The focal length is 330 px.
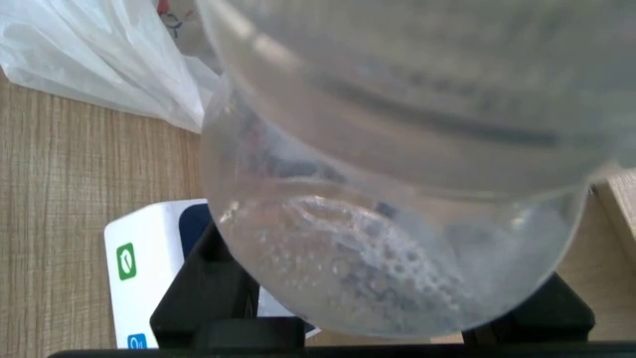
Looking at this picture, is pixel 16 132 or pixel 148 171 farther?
pixel 148 171

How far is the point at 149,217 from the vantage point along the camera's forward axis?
0.543 ft

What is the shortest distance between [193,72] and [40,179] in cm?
10.0

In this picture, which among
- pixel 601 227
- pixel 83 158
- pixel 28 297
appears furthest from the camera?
pixel 601 227

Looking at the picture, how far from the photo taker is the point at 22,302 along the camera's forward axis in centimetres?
15.2

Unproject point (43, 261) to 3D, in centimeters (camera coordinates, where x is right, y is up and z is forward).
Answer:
(-13.9, -4.3, 16.3)

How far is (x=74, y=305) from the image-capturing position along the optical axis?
0.546 feet

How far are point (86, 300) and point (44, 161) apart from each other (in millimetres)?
79

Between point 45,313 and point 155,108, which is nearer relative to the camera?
point 45,313

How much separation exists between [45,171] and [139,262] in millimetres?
75

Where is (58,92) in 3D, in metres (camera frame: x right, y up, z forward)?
(-0.152, 0.049, 0.189)

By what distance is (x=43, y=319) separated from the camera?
0.156 m

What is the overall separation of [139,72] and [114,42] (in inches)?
0.71

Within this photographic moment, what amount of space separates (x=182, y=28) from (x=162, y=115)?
11.2cm

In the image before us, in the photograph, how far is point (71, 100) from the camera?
0.196 meters

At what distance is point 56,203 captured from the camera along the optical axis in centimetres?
17.4

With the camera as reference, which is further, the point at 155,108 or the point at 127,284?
the point at 155,108

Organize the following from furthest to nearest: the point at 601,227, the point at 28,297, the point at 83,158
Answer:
1. the point at 601,227
2. the point at 83,158
3. the point at 28,297

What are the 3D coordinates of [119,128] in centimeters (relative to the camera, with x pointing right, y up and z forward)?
(-13.1, 3.1, 21.5)

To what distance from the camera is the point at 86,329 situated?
0.167 meters

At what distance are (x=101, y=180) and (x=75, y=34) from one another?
82mm

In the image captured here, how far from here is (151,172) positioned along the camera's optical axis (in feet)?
0.731

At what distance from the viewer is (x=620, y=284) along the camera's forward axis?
25.0cm
